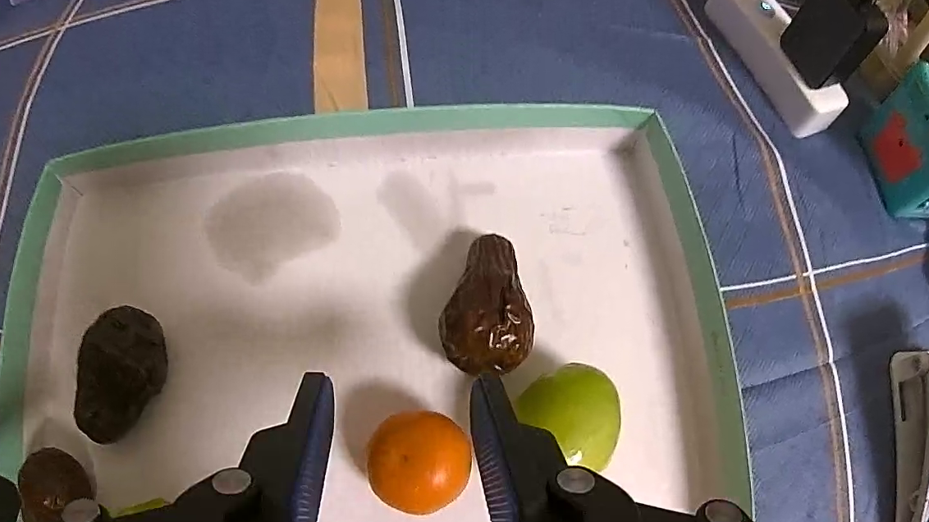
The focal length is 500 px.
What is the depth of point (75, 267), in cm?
20.9
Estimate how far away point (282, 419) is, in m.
0.182
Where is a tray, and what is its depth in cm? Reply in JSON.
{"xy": [23, 261], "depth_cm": 18.4}
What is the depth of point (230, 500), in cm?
7.2
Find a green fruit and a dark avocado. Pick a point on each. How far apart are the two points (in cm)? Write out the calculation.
Green fruit: at (573, 417), depth ≈ 14.5 cm
Dark avocado: at (488, 318), depth ≈ 16.4 cm
Difference across the image ≈ 3.8 cm
Depth difference = 16.4 - 14.5 = 1.9 cm
Distance = sqrt(difference across the image^2 + depth difference^2) = sqrt(3.8^2 + 1.9^2) = 4.2 cm
